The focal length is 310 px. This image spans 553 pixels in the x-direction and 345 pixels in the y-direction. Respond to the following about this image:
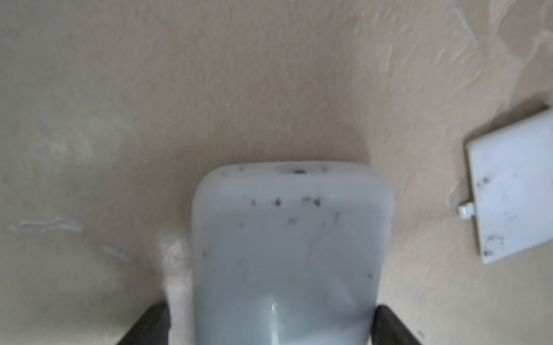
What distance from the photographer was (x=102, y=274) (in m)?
0.09

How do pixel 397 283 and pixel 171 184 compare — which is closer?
pixel 171 184

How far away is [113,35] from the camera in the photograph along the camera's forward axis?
0.219ft

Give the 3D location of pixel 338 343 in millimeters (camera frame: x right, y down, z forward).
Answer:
(18, 46, 93)

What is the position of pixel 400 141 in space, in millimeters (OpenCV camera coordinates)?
(37, -9, 94)

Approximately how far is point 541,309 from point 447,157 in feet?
0.31

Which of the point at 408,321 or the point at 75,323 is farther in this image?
the point at 408,321

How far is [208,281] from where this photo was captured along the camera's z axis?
7.9cm

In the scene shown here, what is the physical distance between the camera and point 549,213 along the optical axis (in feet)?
0.37

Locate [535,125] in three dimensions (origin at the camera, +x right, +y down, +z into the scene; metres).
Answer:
(0.080, -0.014, 0.096)

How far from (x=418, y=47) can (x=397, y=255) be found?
0.07 metres

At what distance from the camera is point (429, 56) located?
0.281ft

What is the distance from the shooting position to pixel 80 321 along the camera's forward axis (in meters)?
0.09

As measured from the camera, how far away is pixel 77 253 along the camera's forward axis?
8.5cm

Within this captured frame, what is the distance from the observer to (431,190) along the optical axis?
104 mm

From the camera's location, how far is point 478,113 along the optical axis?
0.316ft

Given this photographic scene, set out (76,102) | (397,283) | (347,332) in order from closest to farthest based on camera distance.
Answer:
(76,102) → (347,332) → (397,283)

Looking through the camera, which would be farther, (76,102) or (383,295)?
(383,295)

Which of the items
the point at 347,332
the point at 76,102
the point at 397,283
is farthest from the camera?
the point at 397,283

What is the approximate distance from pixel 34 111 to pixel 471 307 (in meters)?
0.16

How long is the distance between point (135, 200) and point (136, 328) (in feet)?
0.11

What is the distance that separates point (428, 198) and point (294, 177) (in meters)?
0.06
